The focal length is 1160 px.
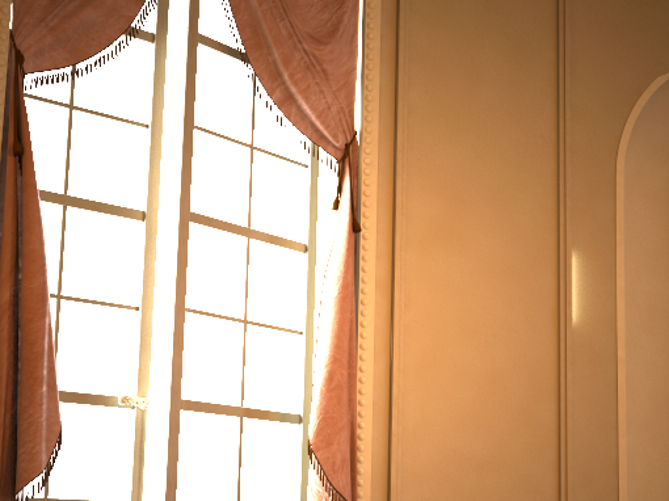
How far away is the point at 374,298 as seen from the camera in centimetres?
405

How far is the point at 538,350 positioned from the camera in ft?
13.8

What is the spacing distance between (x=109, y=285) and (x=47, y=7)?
873 mm

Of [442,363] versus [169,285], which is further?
[442,363]

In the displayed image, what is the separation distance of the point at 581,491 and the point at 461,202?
113 centimetres

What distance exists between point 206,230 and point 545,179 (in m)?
1.32

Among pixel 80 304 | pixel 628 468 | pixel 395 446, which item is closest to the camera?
pixel 80 304

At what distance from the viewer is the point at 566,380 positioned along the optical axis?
420cm

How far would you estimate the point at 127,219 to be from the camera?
3824 millimetres

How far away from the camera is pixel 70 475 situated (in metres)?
3.54

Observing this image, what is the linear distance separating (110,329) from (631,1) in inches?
94.7

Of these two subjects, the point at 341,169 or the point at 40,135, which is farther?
the point at 341,169

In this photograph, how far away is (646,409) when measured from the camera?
4.63 m

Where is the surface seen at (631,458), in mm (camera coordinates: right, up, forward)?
(1161, -812, 4513)

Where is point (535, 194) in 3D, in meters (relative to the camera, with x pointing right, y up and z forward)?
(0.75, 0.20, 4.36)

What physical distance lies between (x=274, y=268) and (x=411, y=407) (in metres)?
0.68

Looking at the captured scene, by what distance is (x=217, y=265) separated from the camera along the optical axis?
12.8 feet

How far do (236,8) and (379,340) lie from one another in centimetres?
123

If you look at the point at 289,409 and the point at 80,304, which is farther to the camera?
the point at 289,409

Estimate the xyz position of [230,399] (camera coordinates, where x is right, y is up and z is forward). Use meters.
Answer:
(-0.35, -0.50, 3.86)

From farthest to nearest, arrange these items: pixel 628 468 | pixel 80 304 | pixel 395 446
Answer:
1. pixel 628 468
2. pixel 395 446
3. pixel 80 304

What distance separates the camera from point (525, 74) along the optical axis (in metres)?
4.46

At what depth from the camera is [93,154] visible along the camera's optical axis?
3.79 metres
